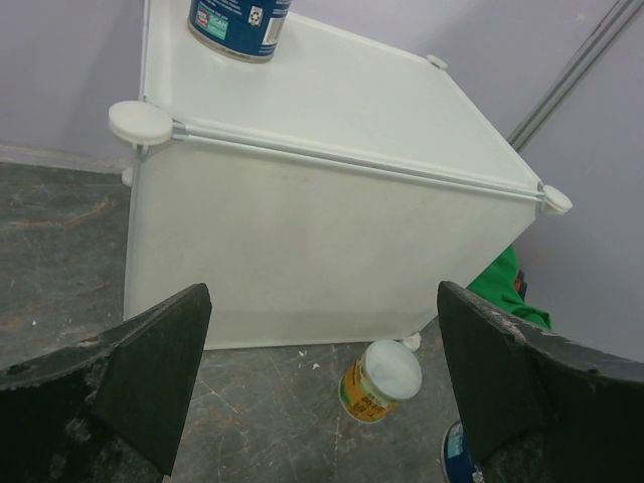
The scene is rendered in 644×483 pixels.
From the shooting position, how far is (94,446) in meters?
0.075

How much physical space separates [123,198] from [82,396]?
1.936 ft

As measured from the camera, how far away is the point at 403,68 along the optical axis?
51.6 centimetres

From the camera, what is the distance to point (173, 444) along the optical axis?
112 mm

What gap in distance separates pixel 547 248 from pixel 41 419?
0.905m

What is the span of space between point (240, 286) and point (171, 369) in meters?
0.283

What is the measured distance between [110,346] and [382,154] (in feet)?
0.931

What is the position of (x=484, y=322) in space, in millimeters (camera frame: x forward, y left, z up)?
(104, -41, -22)

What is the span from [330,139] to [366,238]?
0.360ft

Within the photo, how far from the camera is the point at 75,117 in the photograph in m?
0.554

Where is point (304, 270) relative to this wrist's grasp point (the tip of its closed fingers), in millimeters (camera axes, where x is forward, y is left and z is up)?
(248, 21, -10)

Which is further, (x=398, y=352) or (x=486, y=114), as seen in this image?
(x=486, y=114)

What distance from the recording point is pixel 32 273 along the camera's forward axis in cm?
46.2

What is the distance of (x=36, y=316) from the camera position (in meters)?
0.432

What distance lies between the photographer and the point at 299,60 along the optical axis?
408mm

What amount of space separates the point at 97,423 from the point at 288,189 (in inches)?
9.68

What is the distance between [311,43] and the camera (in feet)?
1.488

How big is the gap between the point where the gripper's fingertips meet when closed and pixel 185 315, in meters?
0.050

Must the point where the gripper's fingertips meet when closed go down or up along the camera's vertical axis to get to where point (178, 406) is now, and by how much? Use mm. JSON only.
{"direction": "down", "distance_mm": 30}

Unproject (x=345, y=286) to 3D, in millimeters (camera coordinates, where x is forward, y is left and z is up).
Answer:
(443, -20, -51)

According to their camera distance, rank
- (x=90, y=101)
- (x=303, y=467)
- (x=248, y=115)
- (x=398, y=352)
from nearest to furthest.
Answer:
(x=248, y=115) < (x=303, y=467) < (x=398, y=352) < (x=90, y=101)

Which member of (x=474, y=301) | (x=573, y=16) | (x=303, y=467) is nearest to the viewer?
(x=474, y=301)

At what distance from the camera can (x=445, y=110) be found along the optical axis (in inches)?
18.57

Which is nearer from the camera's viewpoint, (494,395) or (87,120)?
(494,395)

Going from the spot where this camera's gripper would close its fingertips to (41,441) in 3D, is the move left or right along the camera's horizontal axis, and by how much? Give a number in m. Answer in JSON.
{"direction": "left", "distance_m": 0.043}

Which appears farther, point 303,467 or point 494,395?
point 303,467

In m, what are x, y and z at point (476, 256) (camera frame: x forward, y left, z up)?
(0.463, -0.175, -0.018)
